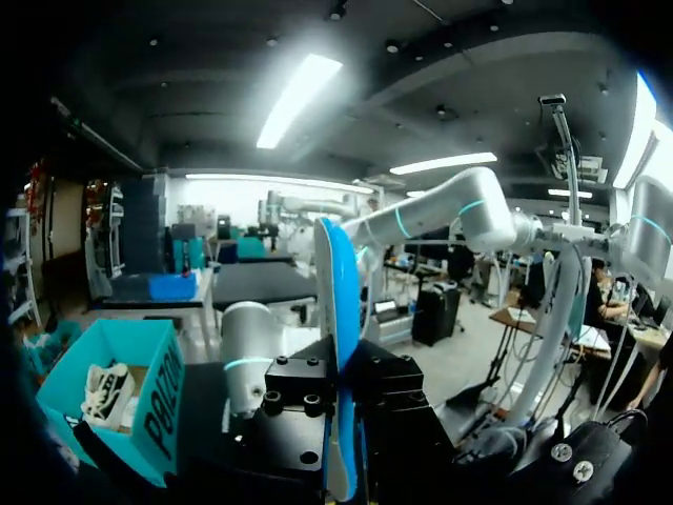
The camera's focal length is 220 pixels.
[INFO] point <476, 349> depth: 6.3ft.
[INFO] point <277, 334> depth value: 1.1ft.
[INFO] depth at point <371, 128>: 11.0ft.
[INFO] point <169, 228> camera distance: 4.6ft.
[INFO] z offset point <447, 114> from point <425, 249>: 1.1ft.
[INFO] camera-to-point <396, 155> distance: 14.4ft.
